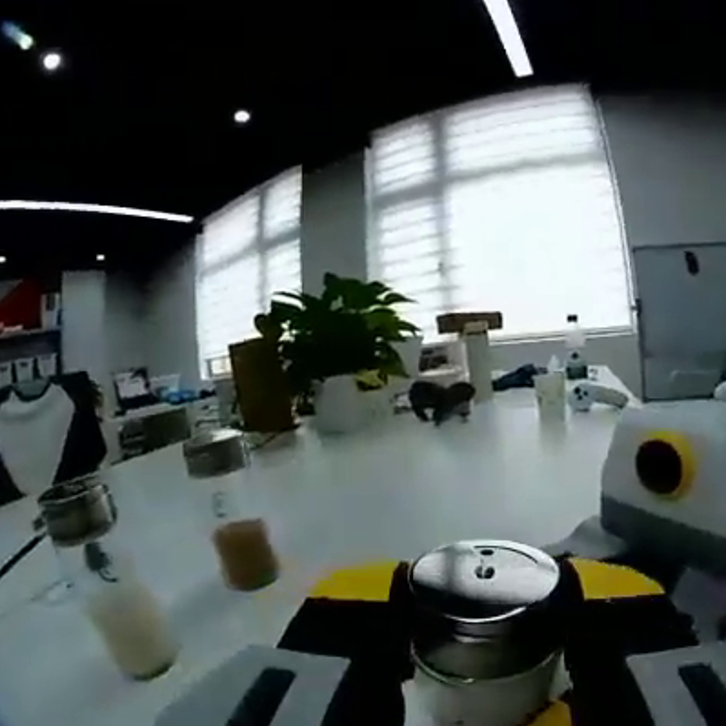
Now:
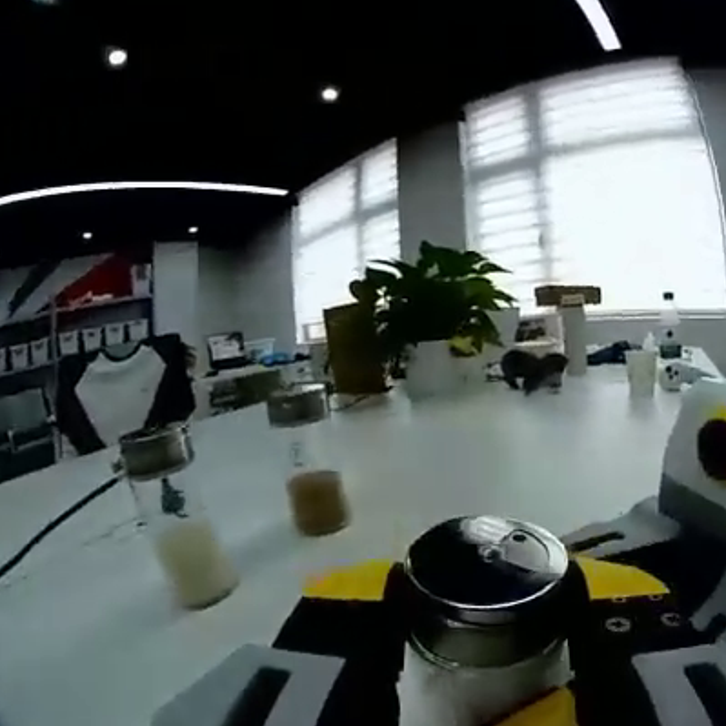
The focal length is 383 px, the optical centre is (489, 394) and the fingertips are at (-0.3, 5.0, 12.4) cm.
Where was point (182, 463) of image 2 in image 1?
[106, 525]
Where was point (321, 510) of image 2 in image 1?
[250, 562]
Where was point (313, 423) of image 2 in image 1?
[233, 471]
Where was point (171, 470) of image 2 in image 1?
[95, 534]
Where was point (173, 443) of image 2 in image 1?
[95, 503]
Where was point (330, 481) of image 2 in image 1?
[255, 530]
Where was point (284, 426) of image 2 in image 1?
[204, 476]
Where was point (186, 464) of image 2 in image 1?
[110, 527]
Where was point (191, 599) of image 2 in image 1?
[136, 669]
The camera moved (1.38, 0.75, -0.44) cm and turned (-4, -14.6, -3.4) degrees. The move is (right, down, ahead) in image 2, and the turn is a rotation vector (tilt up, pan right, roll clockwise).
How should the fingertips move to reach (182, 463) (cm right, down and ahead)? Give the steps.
In image 1: (106, 525)
Lens distortion: too large to triangulate
Depth ≈ 17.9 cm
Right of the camera ≈ -19.1 cm
Down from the camera ≈ 4.2 cm
Offset = (right, down, depth) − fingertips = (-19.1, 4.2, 17.9) − (-0.3, 5.0, 12.4) = (-18.8, -0.8, 5.5) cm
Would the fingertips close on that exact spot? no
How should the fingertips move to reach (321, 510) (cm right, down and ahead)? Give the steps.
In image 1: (250, 562)
Lens distortion: too large to triangulate
Depth ≈ 28.9 cm
Right of the camera ≈ -14.1 cm
Down from the camera ≈ 9.7 cm
Offset = (right, down, depth) − fingertips = (-14.1, 9.7, 28.9) − (-0.3, 5.0, 12.4) = (-13.8, 4.7, 16.5) cm
Would the fingertips close on that exact spot? no
